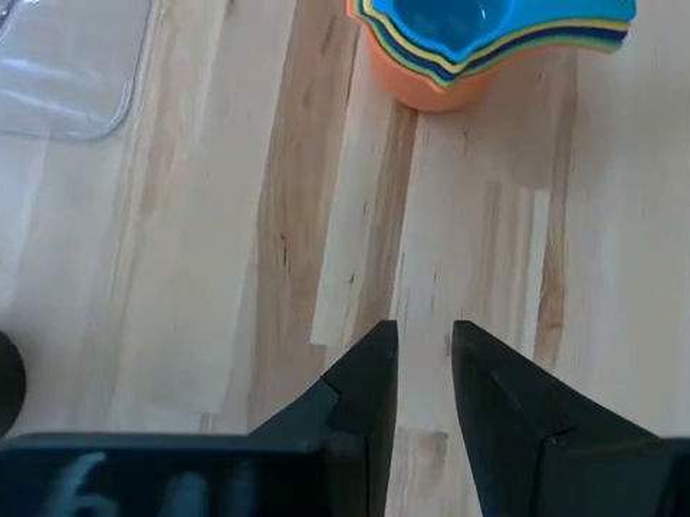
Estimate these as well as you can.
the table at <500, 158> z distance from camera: 28.2 cm
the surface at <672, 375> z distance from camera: 25.9 cm
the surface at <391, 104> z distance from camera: 29.1 cm
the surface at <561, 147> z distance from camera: 28.0 cm
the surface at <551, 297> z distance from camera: 27.0 cm
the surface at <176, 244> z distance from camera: 29.0 cm
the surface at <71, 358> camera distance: 28.6 cm
